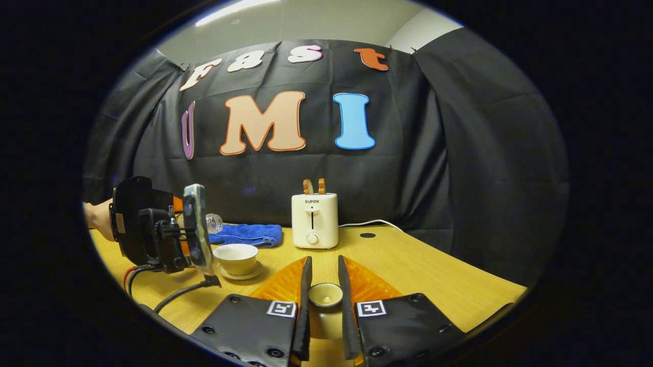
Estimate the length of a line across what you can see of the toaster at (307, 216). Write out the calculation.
Actual span ≈ 13.0 cm
Opposite edges: (291, 217), (337, 215)
Span in the image = √((337 − 291)² + (217 − 215)²) = 46 px
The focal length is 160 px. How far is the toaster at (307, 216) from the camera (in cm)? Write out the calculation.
Distance from the camera = focal length × actual span ÷ span in the image = 160 × 13.0 ÷ 46 = 45.2 cm
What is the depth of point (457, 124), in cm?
47.6
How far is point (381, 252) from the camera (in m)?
0.391
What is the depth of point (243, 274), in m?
0.233
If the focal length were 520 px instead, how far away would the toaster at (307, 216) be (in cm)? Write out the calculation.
Distance from the camera = focal length × actual span ÷ span in the image = 520 × 13.0 ÷ 46 = 147.0 cm
